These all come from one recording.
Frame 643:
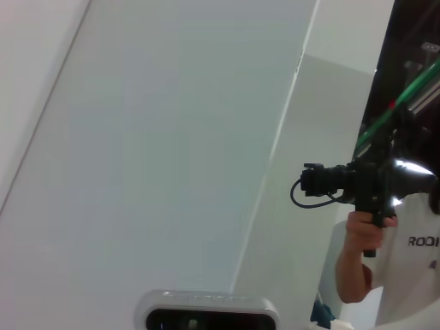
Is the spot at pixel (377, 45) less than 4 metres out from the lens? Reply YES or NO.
YES.

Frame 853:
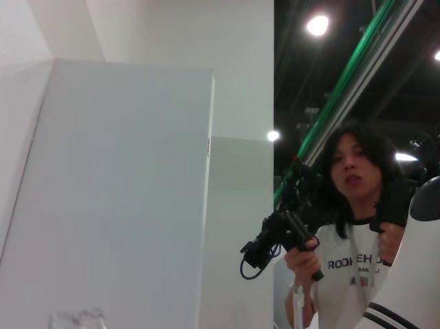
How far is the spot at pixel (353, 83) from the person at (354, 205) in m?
Measured point to point, the spot at pixel (353, 83) and the person at (354, 205) are 2.985 metres apart.

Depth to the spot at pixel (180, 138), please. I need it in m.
In this image, the depth of the spot at pixel (180, 138) is roughly 0.961 metres.

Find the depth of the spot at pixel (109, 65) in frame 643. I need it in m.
The spot at pixel (109, 65) in frame 643 sits 0.920 metres from the camera.

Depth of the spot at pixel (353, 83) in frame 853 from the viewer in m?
Along the camera's viewing axis, the spot at pixel (353, 83) in frame 853 is 3.845 metres out.

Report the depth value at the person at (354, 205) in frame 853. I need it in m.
Seen from the camera, the person at (354, 205) in frame 853 lies at a depth of 1.130 metres.

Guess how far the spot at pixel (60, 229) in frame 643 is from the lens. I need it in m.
The spot at pixel (60, 229) in frame 643 has a depth from the camera of 0.852 metres.

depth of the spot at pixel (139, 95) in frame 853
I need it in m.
The camera is separated from the spot at pixel (139, 95) in frame 853 by 0.996 metres.

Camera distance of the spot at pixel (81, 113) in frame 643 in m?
The range from the camera to the spot at pixel (81, 113) in frame 643 is 0.898 metres.

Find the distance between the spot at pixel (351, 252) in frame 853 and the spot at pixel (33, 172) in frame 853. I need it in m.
From the spot at pixel (351, 252) in frame 853 to the spot at pixel (33, 172) in frame 853 it is 0.794 metres.

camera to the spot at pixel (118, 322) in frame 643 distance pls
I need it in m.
From where the picture was taken, the spot at pixel (118, 322) in frame 643 is about 0.823 metres away.

